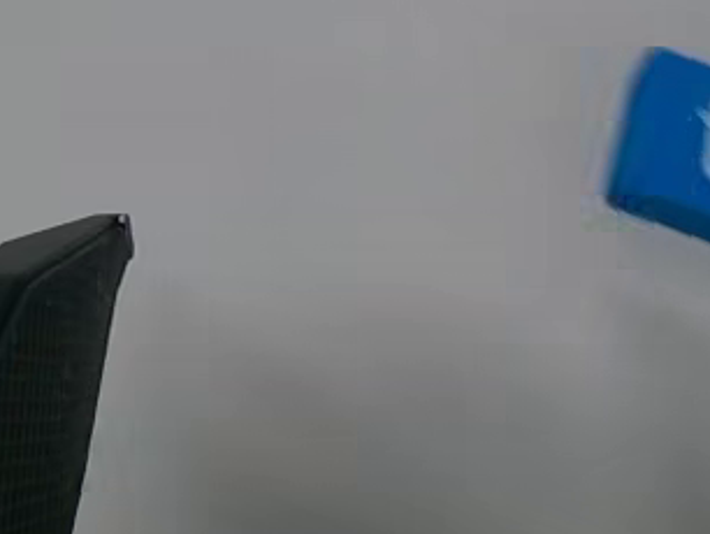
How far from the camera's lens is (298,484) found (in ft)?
0.37

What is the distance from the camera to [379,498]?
0.12 m

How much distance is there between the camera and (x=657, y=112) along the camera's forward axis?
0.522ft

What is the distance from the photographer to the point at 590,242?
5.96 inches

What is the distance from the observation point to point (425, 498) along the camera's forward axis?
0.12 m

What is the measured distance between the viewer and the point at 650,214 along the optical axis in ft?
0.51

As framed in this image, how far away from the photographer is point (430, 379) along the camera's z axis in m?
0.13

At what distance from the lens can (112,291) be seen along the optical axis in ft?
0.32

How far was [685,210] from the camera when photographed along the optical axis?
0.502 ft
